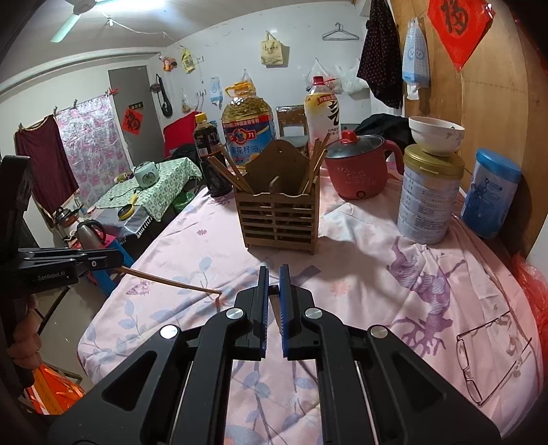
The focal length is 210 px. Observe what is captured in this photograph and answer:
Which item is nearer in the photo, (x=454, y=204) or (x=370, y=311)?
(x=370, y=311)

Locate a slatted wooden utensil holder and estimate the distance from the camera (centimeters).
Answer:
[281,219], 36.8 centimeters

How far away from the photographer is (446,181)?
0.877 ft

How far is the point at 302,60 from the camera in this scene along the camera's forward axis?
1.940 metres

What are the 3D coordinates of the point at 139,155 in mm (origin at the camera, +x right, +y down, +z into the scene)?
(-1875, -876, 2391)

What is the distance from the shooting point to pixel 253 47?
1935 mm

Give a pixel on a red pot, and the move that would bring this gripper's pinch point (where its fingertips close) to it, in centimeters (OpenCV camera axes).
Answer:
(356, 168), offset (18.3, -15.1, 31.0)

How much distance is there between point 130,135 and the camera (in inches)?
86.24

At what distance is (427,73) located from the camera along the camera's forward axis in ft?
1.801

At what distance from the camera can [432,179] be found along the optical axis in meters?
0.282

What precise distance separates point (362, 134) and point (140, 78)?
314.1 cm

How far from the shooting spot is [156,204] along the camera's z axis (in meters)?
1.566

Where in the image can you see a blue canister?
[490, 195]

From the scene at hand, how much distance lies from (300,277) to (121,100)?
3091 mm

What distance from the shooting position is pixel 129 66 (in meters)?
1.824

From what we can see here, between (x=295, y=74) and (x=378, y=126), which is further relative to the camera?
(x=295, y=74)

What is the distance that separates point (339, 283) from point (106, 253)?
12.82 inches

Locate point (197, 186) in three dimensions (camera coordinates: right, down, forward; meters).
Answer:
(-1.045, -0.439, 2.702)

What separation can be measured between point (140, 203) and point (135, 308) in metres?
1.388

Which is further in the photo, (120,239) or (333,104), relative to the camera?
(120,239)
